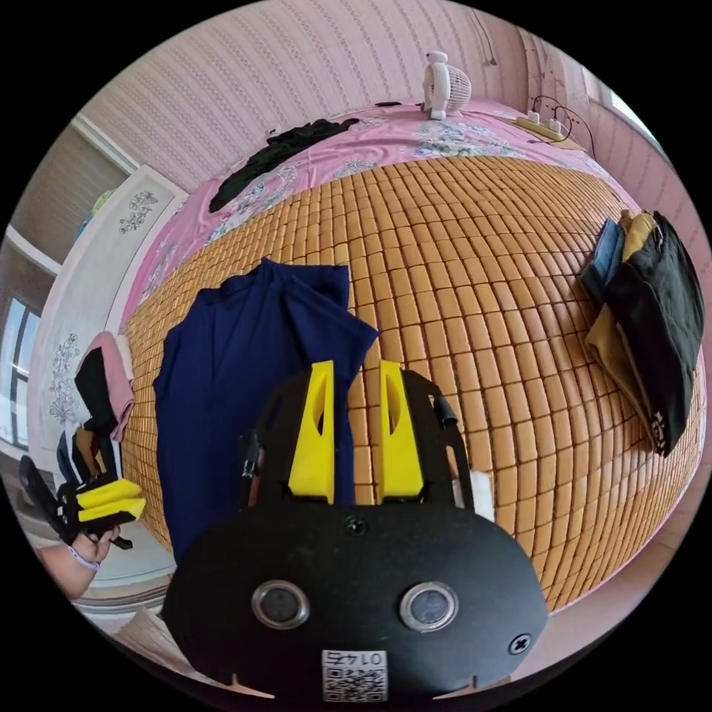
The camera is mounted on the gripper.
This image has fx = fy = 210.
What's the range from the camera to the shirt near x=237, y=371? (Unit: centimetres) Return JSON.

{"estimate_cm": 28.9}

